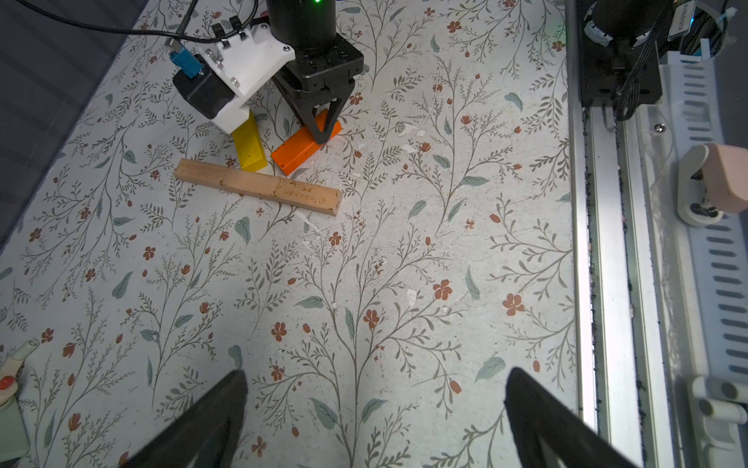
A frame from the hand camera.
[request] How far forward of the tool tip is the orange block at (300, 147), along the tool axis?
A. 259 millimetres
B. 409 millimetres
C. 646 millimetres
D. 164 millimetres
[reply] A
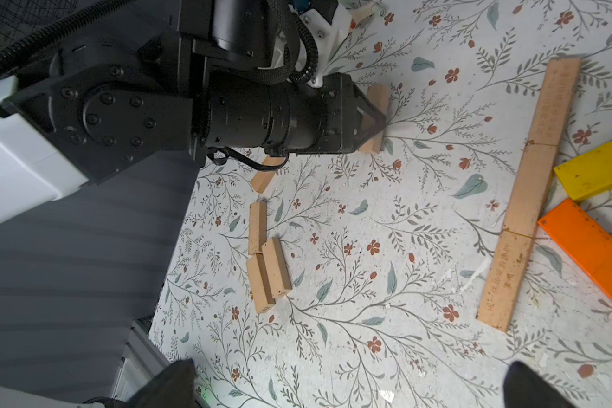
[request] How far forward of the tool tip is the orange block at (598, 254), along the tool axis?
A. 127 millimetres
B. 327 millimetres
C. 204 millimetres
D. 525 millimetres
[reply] A
